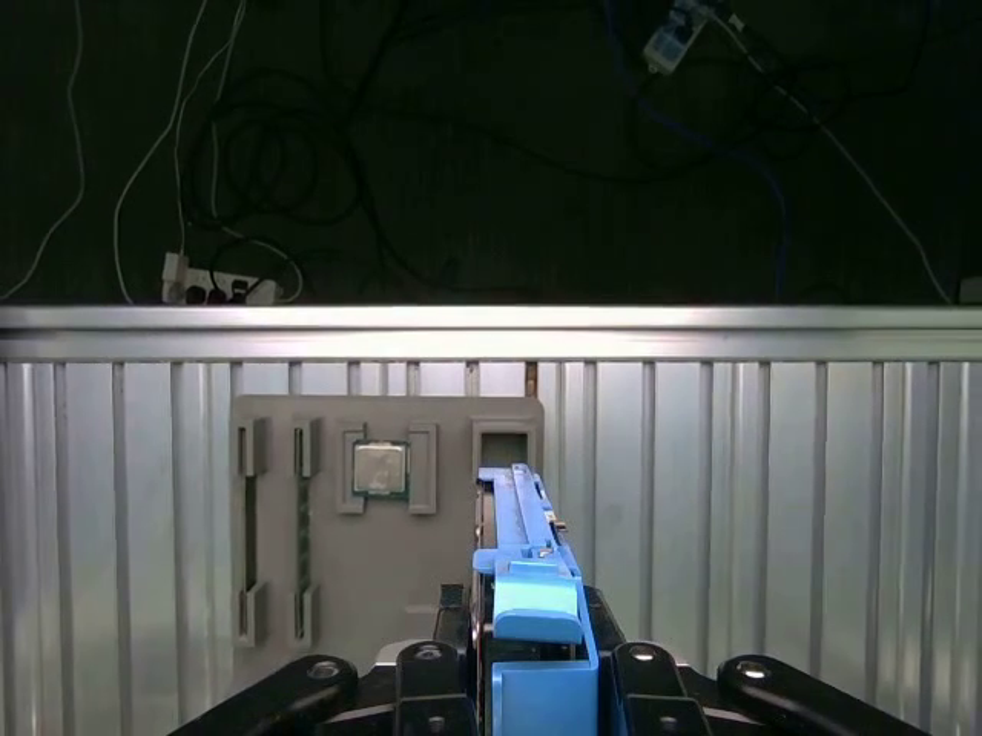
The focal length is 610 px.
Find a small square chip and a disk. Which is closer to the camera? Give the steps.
Small square chip: at (381, 468), depth ≈ 39.0 cm
Disk: at (520, 537), depth ≈ 16.9 cm
Compare the depths: 16.9 < 39.0
Answer: disk
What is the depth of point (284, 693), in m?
0.10
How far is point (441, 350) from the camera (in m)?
0.41
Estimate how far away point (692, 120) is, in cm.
123.0
